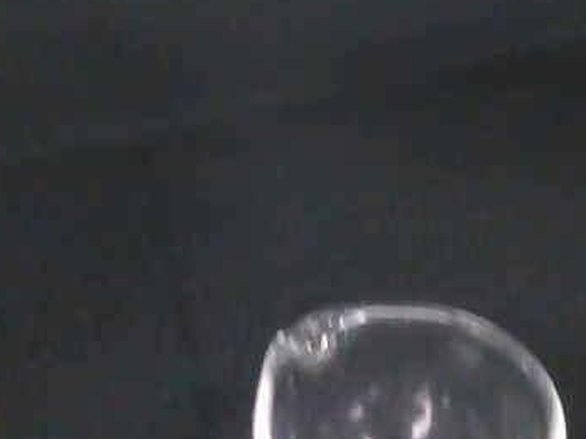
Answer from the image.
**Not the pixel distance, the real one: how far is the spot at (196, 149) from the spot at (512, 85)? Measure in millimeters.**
118

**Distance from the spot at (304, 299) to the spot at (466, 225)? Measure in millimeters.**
59

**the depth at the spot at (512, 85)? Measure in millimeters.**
379

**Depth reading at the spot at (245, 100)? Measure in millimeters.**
382

